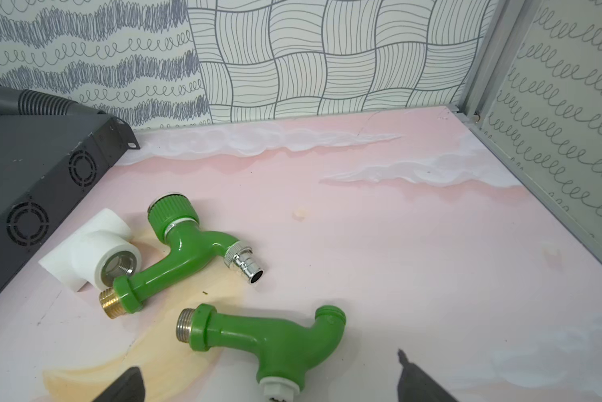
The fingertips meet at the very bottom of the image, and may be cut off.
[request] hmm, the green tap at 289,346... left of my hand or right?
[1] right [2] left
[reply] 1
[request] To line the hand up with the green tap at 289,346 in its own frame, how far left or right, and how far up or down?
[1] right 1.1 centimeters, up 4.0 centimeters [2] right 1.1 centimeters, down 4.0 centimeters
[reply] 2
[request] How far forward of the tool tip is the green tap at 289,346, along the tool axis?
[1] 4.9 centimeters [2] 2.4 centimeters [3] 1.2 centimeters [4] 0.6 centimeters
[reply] 1
